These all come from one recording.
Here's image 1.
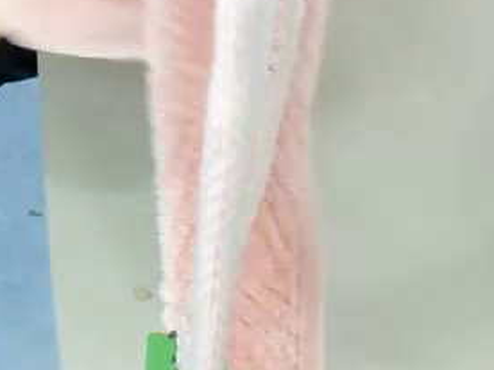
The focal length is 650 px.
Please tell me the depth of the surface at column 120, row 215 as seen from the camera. 569 mm
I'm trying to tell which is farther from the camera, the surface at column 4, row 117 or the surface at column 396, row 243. the surface at column 4, row 117
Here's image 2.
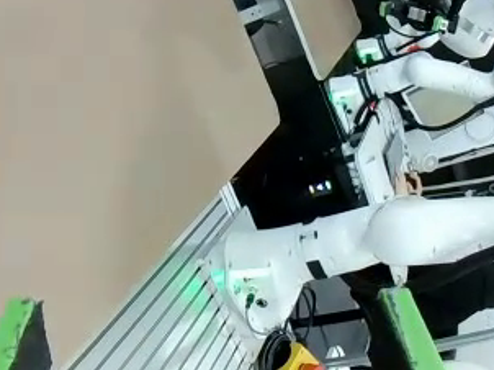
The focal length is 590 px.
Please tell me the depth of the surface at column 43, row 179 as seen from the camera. 569 mm
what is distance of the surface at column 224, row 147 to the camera 949 mm
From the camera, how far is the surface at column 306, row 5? 2074 mm
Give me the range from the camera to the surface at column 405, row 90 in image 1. 460 mm
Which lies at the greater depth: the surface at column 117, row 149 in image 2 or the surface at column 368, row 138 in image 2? the surface at column 368, row 138 in image 2
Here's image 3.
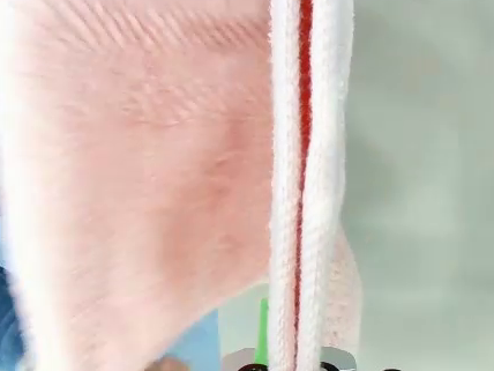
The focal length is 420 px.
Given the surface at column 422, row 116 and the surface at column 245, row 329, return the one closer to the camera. the surface at column 422, row 116
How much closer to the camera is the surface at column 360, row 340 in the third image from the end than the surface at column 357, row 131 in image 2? 1677 mm
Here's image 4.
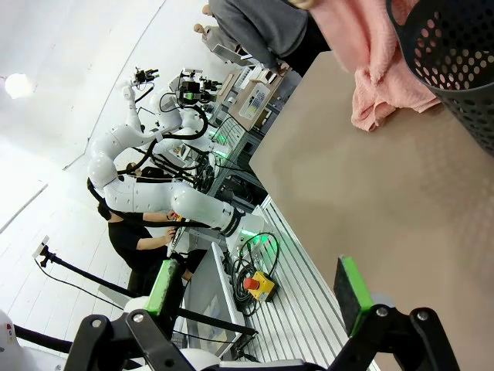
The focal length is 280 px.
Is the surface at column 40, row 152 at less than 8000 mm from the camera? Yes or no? yes
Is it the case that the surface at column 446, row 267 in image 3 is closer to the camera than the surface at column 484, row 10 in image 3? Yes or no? no
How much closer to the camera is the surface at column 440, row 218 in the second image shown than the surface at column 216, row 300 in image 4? 163 mm
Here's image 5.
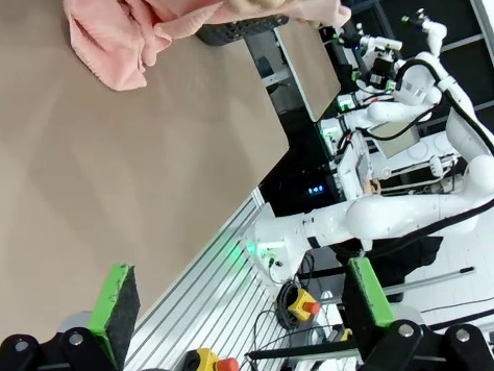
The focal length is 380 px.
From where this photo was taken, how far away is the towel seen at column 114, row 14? 544 mm
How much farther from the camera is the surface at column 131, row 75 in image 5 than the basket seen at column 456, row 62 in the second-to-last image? 283 mm
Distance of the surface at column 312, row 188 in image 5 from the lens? 2343 mm
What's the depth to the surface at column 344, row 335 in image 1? 535 mm
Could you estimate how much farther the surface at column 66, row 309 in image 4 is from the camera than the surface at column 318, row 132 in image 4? 1014 mm
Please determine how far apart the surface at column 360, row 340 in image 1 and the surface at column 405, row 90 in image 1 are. 213 mm
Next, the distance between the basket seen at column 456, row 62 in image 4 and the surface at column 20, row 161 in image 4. 4262 mm
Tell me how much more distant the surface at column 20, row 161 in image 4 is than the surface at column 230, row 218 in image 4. 1773 mm
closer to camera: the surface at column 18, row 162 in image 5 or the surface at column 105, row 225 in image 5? the surface at column 18, row 162 in image 5
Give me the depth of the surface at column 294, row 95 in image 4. 1136 mm
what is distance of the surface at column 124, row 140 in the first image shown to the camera 546 mm
